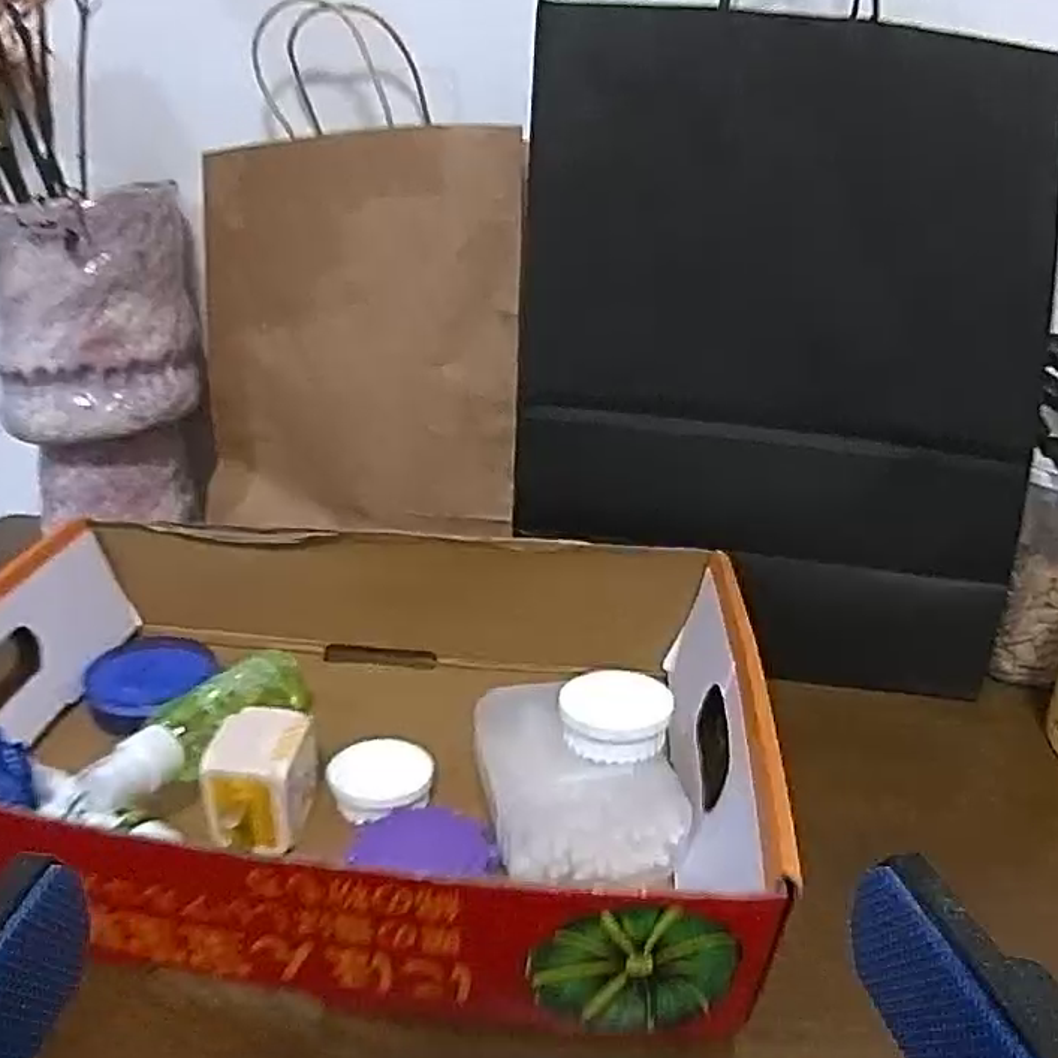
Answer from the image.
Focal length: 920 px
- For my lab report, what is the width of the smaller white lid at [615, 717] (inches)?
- 1.5 in
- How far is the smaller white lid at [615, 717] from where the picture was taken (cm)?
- 31.0 cm
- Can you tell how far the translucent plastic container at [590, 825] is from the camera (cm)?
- 30.0 cm
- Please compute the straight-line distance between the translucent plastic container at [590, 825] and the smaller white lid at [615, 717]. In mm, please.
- 38 mm
